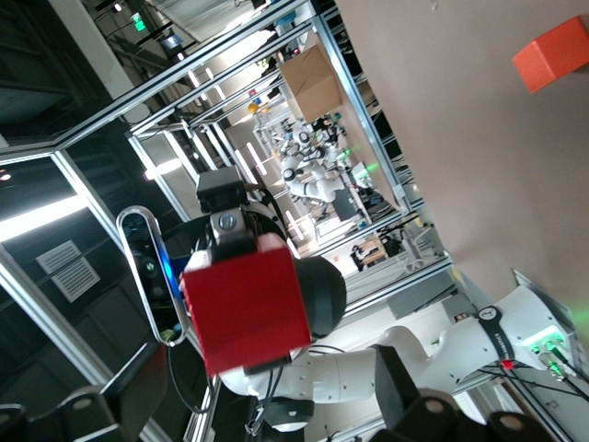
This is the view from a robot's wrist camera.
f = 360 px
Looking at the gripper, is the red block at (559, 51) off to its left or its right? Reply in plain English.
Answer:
Confirmed: right.
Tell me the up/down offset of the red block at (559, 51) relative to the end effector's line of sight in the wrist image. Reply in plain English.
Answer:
Should be 21.7 cm up.
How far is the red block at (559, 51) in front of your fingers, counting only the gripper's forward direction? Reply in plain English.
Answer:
Roughly 23.8 cm.
